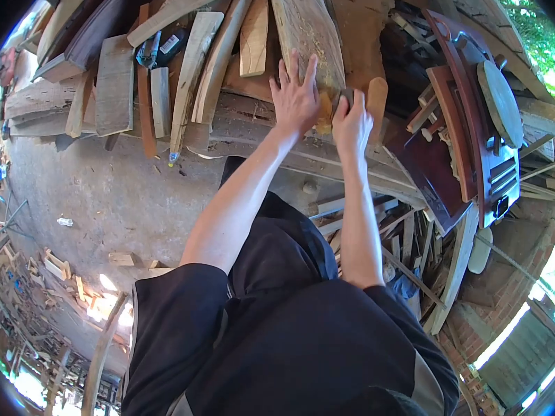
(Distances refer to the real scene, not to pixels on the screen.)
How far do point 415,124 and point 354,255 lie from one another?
1.342 feet

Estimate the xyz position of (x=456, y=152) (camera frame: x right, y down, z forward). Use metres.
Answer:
(0.487, -0.156, 0.413)

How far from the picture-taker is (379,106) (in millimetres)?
425

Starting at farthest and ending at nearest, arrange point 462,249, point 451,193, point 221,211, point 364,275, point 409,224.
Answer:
point 409,224
point 462,249
point 451,193
point 364,275
point 221,211

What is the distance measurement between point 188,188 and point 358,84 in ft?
4.073

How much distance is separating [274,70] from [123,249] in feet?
5.983

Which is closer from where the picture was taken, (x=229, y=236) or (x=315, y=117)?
(x=229, y=236)

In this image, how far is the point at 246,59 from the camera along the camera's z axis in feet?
1.275

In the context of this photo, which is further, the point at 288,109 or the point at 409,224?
the point at 409,224

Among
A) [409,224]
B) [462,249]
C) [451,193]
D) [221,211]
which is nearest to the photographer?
[221,211]

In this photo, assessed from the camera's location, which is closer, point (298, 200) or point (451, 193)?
point (451, 193)

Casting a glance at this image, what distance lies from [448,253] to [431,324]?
908mm

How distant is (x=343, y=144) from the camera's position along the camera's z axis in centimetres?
37.8

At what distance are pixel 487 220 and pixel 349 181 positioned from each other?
19.69 inches

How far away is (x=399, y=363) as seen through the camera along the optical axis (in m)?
0.166

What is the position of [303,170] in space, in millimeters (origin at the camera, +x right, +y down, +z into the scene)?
(90, -132, 734)

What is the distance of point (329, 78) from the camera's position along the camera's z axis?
39.1cm

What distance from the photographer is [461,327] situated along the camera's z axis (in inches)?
61.85

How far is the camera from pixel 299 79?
375 mm

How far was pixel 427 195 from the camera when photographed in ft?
1.858

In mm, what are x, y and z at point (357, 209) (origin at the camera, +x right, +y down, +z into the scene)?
(150, 2, 381)

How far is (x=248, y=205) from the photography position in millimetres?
332

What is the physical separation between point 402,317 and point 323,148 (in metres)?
0.552
